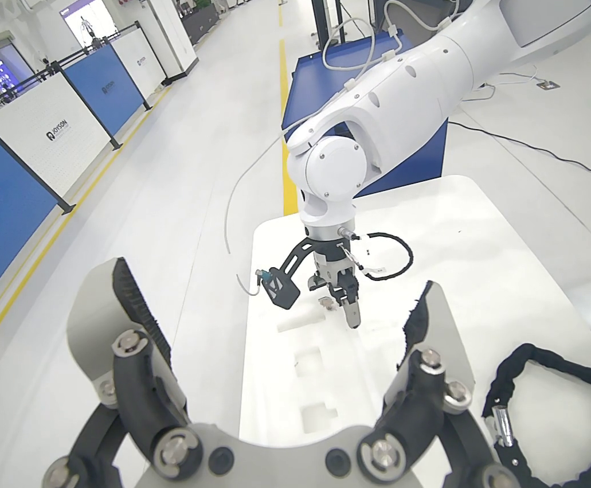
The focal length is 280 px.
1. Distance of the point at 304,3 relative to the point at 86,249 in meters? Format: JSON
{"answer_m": 7.0}
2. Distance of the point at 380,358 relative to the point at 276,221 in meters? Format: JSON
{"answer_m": 0.5}
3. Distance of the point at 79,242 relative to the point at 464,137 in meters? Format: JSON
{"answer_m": 3.2}
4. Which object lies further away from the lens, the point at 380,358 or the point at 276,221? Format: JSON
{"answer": "point at 276,221"}
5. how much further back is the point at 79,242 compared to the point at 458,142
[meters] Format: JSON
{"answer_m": 0.4}
